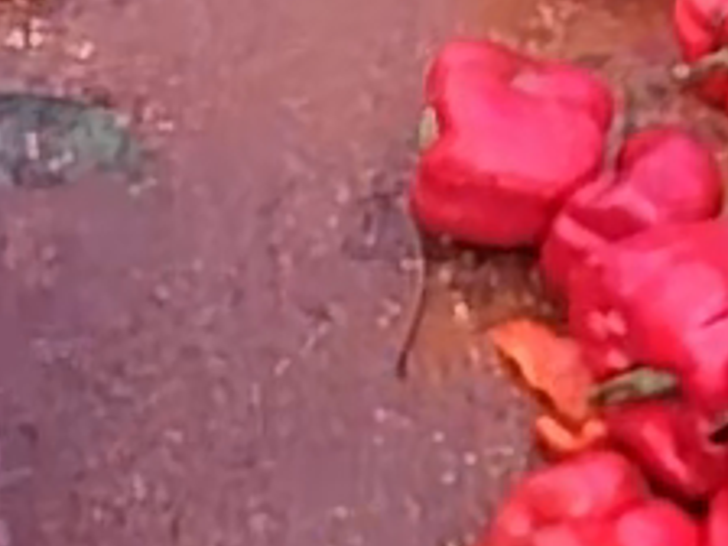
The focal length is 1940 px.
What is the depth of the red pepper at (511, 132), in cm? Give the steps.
Edges: (494, 40), (494, 251)
True size ≈ 9.0 cm
Size in pixels = 251 - 40 = 211 px
Depth = focal length × true size / size in pixels = 1940 × 9.0 / 211 = 82.7 cm
